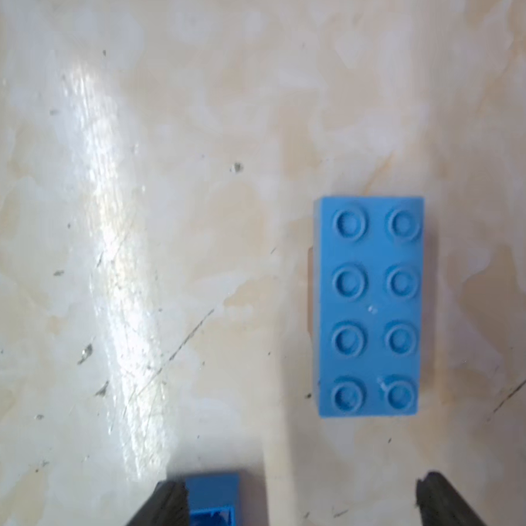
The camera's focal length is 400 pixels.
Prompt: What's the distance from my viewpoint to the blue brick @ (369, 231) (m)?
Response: around 0.118 meters

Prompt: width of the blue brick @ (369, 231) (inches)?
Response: around 1.3 inches

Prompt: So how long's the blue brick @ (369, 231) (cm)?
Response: around 6.2 centimeters

